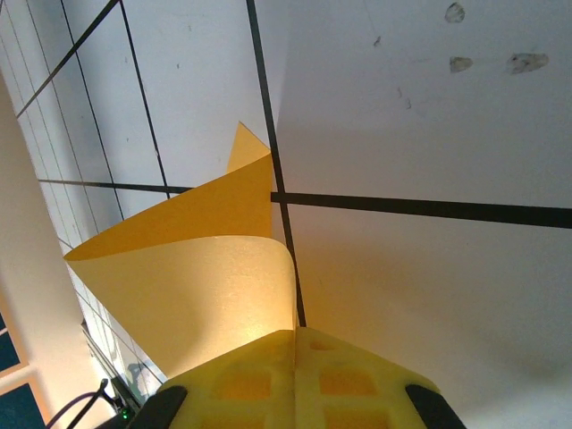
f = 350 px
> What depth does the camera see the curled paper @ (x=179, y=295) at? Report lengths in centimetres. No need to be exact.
13 cm
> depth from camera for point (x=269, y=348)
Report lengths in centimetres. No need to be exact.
8 cm
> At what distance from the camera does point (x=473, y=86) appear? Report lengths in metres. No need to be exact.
0.07 m
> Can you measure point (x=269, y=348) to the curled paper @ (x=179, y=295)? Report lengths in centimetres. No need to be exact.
6 cm
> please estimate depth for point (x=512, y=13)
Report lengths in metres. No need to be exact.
0.06 m
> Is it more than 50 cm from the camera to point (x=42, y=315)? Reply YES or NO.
YES
